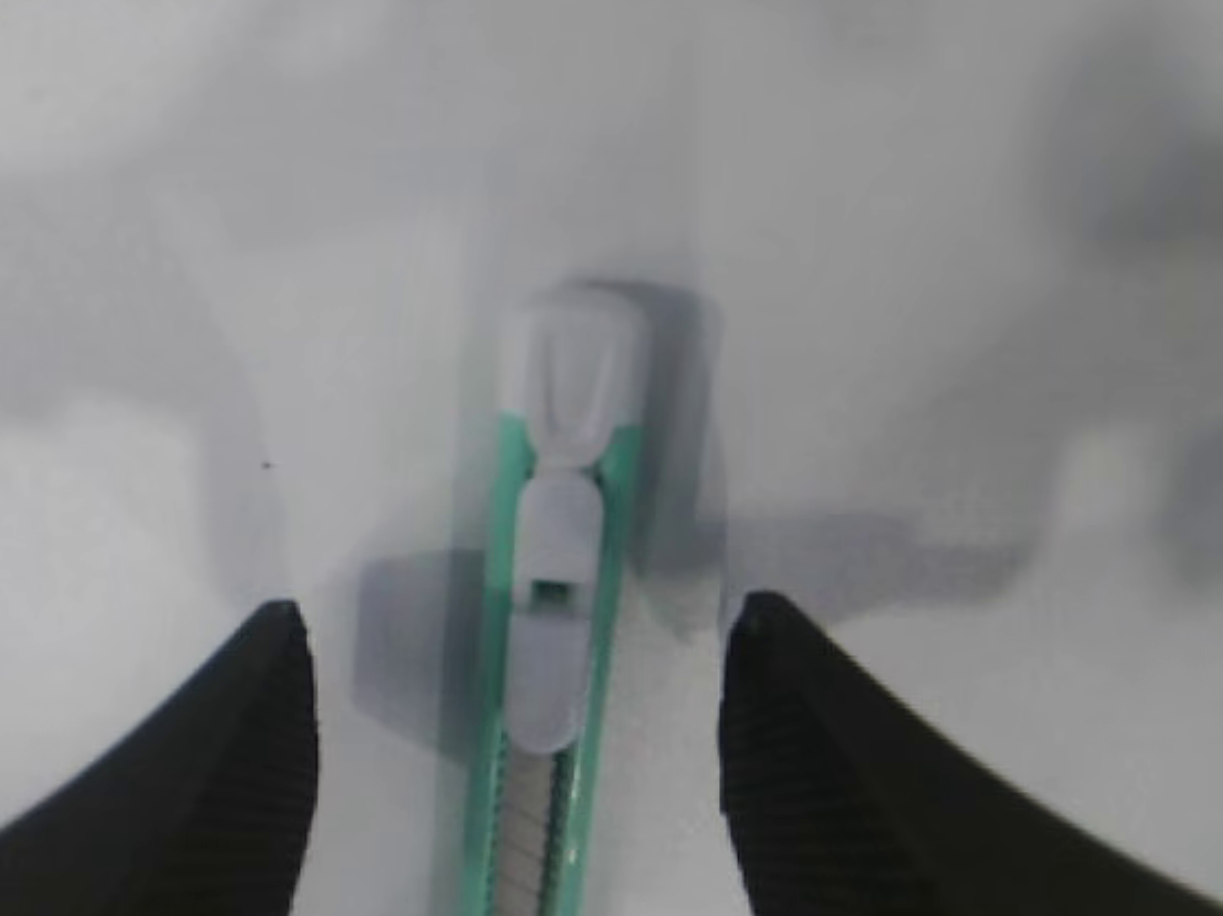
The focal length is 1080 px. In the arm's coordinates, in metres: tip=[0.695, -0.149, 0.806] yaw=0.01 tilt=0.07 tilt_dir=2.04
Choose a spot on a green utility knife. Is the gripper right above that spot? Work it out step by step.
Green utility knife: at (577, 345)
Going straight down, the gripper lands at: (510, 629)
Offset right in the picture: about 0.006 m
Offset up in the picture: about 0.034 m
Picture right, in the arm's axes = (cos(yaw), sin(yaw)) = (cos(0.01), sin(0.01)) = (1.000, 0.010)
Picture up, in the arm's axes = (-sin(yaw), cos(yaw)) = (-0.010, 1.000)
Move = offset right * picture right + offset up * picture up = 0.006 * (1.000, 0.010) + 0.034 * (-0.010, 1.000) = (0.006, 0.034) m
Goal = tip + move = (0.695, -0.149) + (0.006, 0.034) = (0.701, -0.115) m
Distance to move = sqrt(0.006^2 + 0.034^2) = 0.035 m
Lined up (within 0.02 m)? 0.035 >= 0.02, so no
